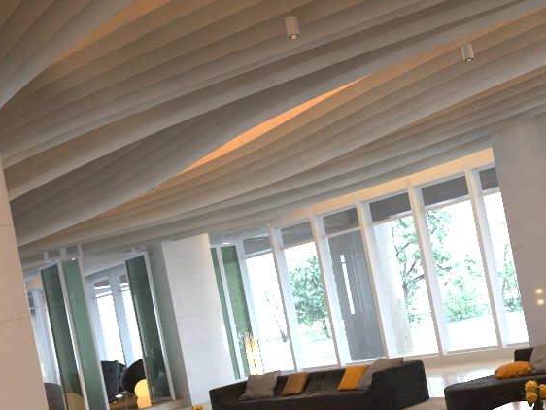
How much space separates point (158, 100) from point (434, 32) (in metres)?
2.36

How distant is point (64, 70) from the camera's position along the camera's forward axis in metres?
7.38

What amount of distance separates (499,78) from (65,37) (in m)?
4.89

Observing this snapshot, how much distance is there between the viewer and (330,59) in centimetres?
719

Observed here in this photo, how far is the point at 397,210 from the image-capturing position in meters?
17.1

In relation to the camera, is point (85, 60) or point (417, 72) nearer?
point (85, 60)

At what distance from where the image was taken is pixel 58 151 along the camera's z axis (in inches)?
370

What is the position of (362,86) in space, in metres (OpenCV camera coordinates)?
(1.01, -1.31, 9.80)

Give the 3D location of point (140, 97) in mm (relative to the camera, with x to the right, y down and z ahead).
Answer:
(-1080, -870, 7347)

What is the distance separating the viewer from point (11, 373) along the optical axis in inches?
224

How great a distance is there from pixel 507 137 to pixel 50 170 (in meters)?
6.23

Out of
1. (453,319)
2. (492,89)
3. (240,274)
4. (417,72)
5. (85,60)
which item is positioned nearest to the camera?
(85,60)

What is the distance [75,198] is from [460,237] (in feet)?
23.4

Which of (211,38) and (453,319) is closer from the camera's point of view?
(211,38)

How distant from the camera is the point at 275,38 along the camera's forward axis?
6640 mm

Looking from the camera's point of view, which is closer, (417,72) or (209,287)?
(417,72)

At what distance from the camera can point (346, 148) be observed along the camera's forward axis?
11.5 meters

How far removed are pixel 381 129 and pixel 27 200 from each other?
5.68 metres

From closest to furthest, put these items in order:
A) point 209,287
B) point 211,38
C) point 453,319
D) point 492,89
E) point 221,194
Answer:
point 211,38 < point 492,89 < point 221,194 < point 453,319 < point 209,287

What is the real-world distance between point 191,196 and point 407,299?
5319 mm

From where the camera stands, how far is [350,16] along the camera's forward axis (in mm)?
6285

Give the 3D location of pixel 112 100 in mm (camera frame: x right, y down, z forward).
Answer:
(-1340, -863, 7524)

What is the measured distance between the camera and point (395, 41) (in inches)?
270
